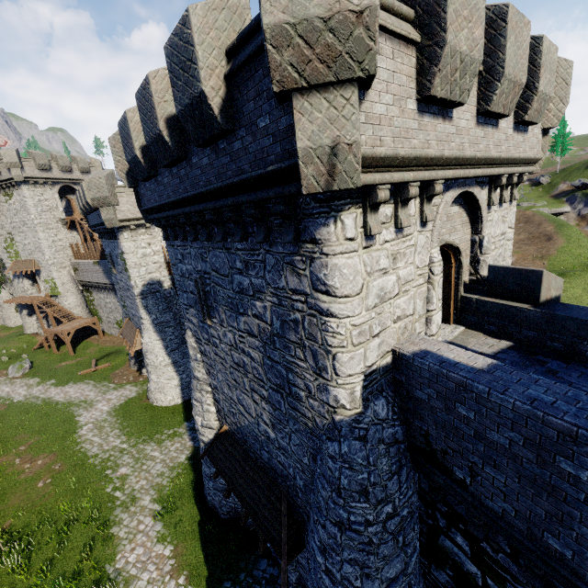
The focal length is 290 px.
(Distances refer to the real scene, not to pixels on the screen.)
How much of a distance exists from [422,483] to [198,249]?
9297mm

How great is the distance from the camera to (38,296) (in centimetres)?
3944

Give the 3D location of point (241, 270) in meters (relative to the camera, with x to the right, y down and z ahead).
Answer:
(-1.41, -0.62, 7.83)

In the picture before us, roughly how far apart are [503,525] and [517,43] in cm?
940

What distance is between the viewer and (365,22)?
3459 mm

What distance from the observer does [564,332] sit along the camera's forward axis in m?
7.09

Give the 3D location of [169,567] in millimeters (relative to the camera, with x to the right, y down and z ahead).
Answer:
(-5217, 11454, 12320)

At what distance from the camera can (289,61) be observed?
3.71 metres

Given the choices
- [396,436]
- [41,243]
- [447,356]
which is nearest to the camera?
[447,356]

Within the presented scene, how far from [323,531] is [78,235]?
153 feet

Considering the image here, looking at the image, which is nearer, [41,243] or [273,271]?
[273,271]

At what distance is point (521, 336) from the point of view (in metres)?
7.95

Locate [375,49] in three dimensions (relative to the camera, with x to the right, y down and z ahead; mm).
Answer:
(997, -3001, 3604)

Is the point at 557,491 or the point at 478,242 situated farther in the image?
the point at 478,242

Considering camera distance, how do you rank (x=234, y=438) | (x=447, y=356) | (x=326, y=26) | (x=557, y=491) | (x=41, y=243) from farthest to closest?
(x=41, y=243) > (x=234, y=438) > (x=447, y=356) > (x=557, y=491) > (x=326, y=26)

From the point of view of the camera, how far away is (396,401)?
6.71 metres

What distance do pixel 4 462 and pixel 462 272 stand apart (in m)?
28.4

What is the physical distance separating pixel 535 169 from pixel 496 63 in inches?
227

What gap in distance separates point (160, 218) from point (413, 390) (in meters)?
9.89

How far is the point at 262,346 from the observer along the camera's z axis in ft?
26.5

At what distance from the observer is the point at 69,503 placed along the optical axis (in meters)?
15.9

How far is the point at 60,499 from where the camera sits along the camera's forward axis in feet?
53.0

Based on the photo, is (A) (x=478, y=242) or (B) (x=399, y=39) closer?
(B) (x=399, y=39)
